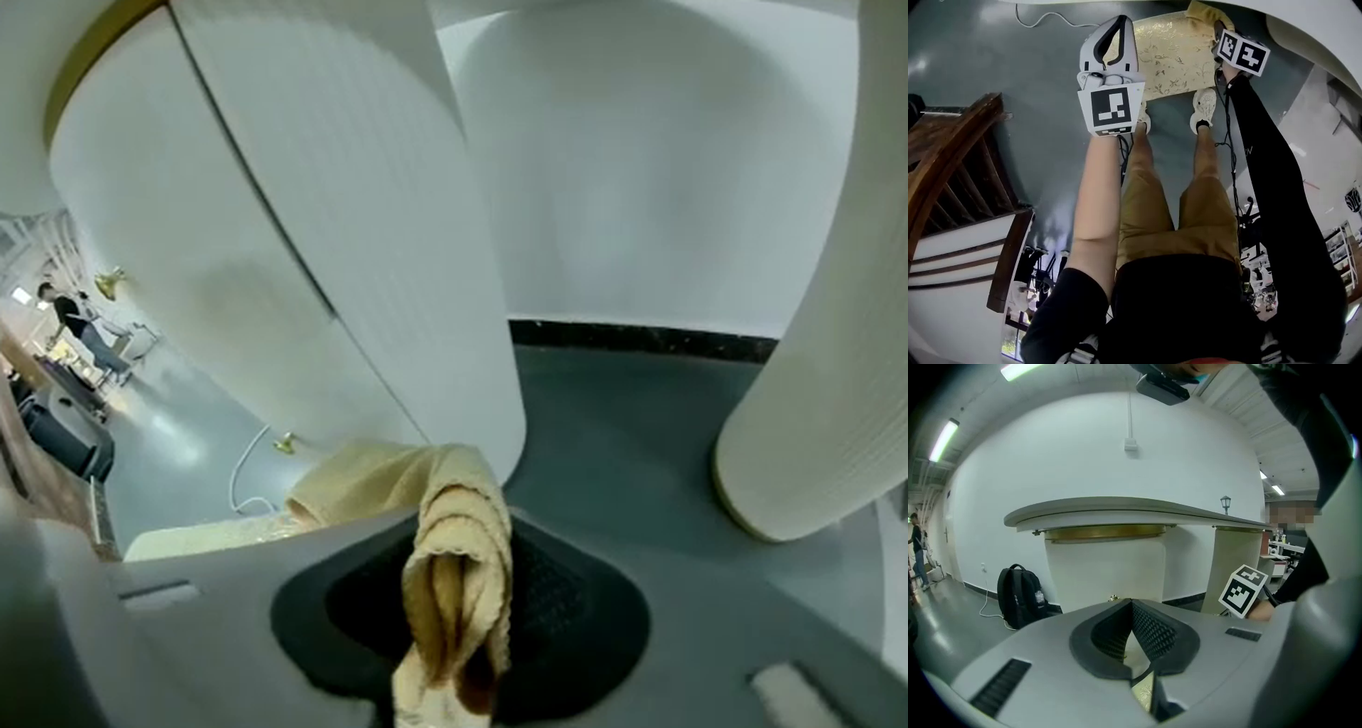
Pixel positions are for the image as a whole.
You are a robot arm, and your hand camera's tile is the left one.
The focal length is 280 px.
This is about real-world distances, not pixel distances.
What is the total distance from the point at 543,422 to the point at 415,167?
1.856ft

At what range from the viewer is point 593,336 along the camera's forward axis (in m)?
0.677

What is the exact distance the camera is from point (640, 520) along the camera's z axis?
1.368ft

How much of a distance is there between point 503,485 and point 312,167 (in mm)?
577

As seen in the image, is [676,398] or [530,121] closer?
[530,121]

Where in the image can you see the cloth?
(454,571)

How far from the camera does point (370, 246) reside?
174mm

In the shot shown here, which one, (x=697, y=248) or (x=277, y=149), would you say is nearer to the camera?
(x=277, y=149)

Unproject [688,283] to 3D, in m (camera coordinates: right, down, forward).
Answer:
(0.496, -0.174, 0.476)

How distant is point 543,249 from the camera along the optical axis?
0.565 metres

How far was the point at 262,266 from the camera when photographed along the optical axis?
0.143m

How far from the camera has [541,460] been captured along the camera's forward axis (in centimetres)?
55.7

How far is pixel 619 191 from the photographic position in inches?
16.39

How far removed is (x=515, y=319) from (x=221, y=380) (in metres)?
0.654

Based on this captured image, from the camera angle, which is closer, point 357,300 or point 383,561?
point 383,561

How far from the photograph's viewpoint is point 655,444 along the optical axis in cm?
49.5

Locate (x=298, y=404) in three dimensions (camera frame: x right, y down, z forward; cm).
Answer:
(-14.0, 3.6, 23.2)

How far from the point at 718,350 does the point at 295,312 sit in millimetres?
850
